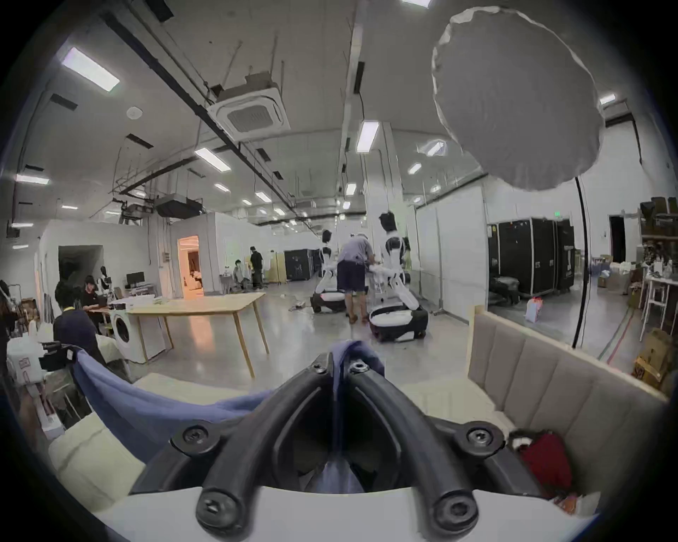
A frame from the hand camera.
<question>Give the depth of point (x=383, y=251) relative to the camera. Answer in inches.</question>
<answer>92.3 in.</answer>
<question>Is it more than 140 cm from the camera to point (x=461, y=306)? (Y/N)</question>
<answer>Y.</answer>
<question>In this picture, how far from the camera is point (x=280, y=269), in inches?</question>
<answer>288.6 in.</answer>
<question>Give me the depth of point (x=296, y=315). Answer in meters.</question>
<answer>3.756 m.</answer>
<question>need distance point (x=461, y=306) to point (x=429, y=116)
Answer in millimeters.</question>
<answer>5526 mm.</answer>
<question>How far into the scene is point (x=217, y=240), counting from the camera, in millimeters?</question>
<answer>6119 mm.</answer>
